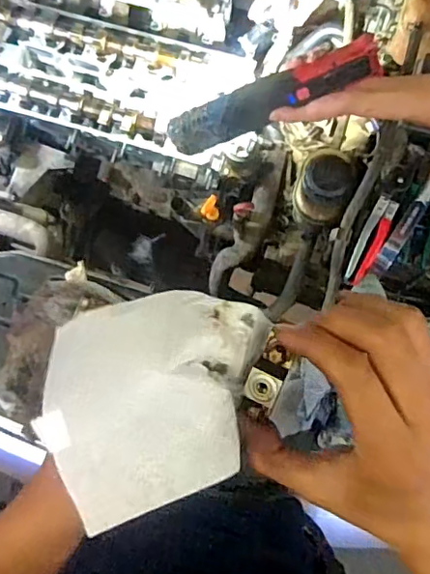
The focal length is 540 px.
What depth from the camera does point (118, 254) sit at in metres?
1.402

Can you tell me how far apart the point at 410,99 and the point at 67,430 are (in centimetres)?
63.1

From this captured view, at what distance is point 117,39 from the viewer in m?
0.861

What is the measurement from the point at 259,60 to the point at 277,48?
46mm

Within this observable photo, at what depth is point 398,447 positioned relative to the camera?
0.264 m

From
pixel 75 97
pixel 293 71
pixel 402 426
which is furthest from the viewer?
pixel 75 97

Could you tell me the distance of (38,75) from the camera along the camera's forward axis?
2.943 ft

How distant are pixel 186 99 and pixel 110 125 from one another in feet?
0.438

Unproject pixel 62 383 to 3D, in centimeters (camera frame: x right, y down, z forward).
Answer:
(-8.3, 5.2, 29.9)

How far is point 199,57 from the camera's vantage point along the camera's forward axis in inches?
34.03

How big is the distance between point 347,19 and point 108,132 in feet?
1.401

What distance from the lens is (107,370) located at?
0.942 feet

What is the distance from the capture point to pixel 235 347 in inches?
11.86

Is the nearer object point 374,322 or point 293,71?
point 374,322

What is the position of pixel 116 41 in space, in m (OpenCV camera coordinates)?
(-0.159, -0.400, 0.861)

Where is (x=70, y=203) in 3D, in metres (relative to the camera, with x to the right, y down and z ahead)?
(-0.306, -0.179, 1.145)

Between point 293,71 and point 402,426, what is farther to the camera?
point 293,71

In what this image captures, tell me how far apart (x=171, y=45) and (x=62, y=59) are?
19.3cm

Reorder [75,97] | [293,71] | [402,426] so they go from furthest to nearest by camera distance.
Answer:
[75,97] → [293,71] → [402,426]

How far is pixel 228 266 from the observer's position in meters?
1.017

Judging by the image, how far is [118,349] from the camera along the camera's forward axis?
0.288 metres

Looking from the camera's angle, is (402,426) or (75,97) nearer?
(402,426)

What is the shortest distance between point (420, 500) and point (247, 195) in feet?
2.545
